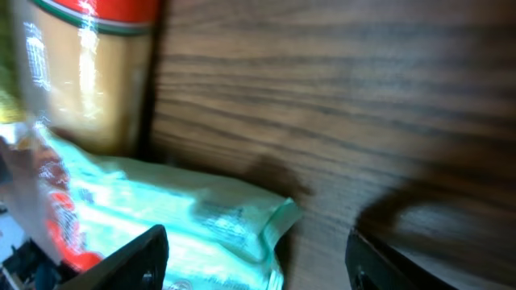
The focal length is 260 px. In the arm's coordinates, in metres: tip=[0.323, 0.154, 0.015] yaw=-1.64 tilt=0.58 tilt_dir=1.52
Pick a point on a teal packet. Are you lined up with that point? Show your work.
Teal packet: pixel (115, 194)
Going straight down, the gripper lands at: (267, 225)
Gap right in the image ≈ -0.076 m
Gap up in the image ≈ -0.005 m (as if seen from straight overhead; perspective puts the point's pixel above the landing spot)
Image right, in the arm's axes = (cos(yaw), sin(yaw)) = (cos(-1.64), sin(-1.64)) = (-0.069, -0.998)
Image up, in the arm's axes = (-sin(yaw), cos(yaw)) = (0.998, -0.069)
Move = gap right * image right + gap up * image up = -0.076 * (-0.069, -0.998) + (-0.005) * (0.998, -0.069) = (0.000, 0.076) m
Target = tip + move = (0.323, 0.154) + (0.000, 0.076) = (0.323, 0.230) m
Length of the move = sqrt(0.000^2 + 0.076^2) = 0.076 m
Lined up (within 0.02 m)? 0.076 >= 0.02, so no
